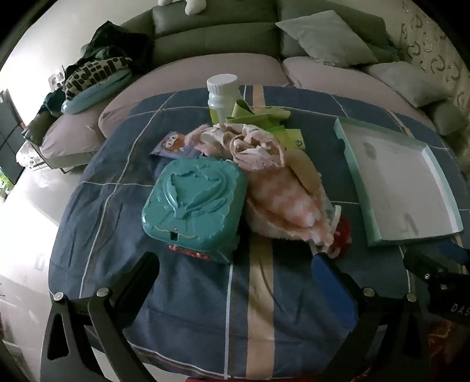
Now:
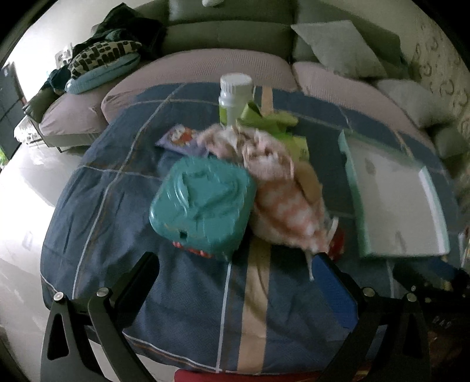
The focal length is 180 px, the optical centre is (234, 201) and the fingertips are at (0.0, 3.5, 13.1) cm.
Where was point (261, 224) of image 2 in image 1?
[257, 219]
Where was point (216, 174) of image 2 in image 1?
[204, 171]
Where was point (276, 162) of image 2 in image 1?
[265, 152]
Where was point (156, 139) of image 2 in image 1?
[151, 149]
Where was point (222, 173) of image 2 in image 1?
[210, 170]
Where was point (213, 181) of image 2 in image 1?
[201, 178]
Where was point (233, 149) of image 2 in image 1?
[221, 145]
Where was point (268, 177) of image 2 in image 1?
[258, 169]
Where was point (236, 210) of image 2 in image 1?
[226, 205]
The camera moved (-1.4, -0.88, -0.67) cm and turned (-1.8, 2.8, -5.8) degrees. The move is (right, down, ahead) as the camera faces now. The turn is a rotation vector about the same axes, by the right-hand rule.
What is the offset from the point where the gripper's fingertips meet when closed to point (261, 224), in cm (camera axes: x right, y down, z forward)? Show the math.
In image 1: (257, 219)
Lens distortion: small
Without the rotation = (257, 219) rotated by (1.8, -2.8, 5.8) degrees = (246, 215)
Shift in x = 246 − 261 = -15 px
Pixels from centre = 246 − 234 = 12 px
Depth = (focal length × move right − pixels from centre × move ahead) ÷ shift = (180 × (-1.4) − 12 × (-0.67)) ÷ (-15) = (-252 − (-8.04)) ÷ (-15) = -243.96 ÷ (-15) = 16.3 cm
Right of the camera = (x − centre x) × depth ÷ focal length = (261 − 234) × 16.3 ÷ 180 = 2.4 cm
Down from the camera = (y − centre y) × depth ÷ focal length = (224 − 201) × 16.3 ÷ 180 = 2.1 cm
Offset = (right, down, depth) − fingertips = (2.4, 2.1, 16.3) − (0.0, 3.5, 13.1) = (2.4, -1.4, 3.2) cm
If I closed now, would that point be between the fingertips? no
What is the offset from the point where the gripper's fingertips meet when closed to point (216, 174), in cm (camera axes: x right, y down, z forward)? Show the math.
In image 1: (204, 171)
Lens distortion: small
Without the rotation = (204, 171) rotated by (1.8, -2.8, 5.8) degrees = (198, 161)
Shift in x = 198 − 216 = -18 px
Pixels from centre = 198 − 234 = -36 px
Depth = (focal length × move right − pixels from centre × move ahead) ÷ shift = (180 × (-1.4) − (-36) × (-0.67)) ÷ (-18) = (-252 − 24.12) ÷ (-18) = -276.12 ÷ (-18) = 15.3 cm
Right of the camera = (x − centre x) × depth ÷ focal length = (216 − 234) × 15.3 ÷ 180 = -1.5 cm
Down from the camera = (y − centre y) × depth ÷ focal length = (174 − 201) × 15.3 ÷ 180 = -2.3 cm
Offset = (right, down, depth) − fingertips = (-1.5, -2.3, 15.3) − (0.0, 3.5, 13.1) = (-1.5, -5.8, 2.2) cm
If I closed now, would that point be between the fingertips? no
